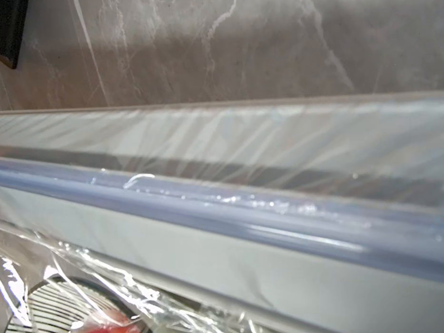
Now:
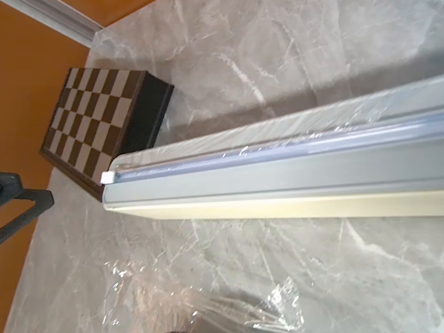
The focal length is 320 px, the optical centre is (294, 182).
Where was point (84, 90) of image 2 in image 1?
out of view
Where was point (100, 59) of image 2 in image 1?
out of view
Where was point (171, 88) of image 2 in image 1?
out of view
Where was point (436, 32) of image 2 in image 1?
out of view
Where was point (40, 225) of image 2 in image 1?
out of view
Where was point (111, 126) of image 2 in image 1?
out of view
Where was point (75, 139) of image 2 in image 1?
out of view
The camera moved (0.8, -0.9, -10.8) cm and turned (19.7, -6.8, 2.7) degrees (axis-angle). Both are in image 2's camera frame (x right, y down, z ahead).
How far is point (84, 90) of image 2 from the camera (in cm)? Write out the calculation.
In image 1: out of view, so can't triangulate
Estimated depth ~ 51.4 cm
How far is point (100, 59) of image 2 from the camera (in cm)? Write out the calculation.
In image 1: out of view, so can't triangulate
Estimated depth ~ 61.9 cm
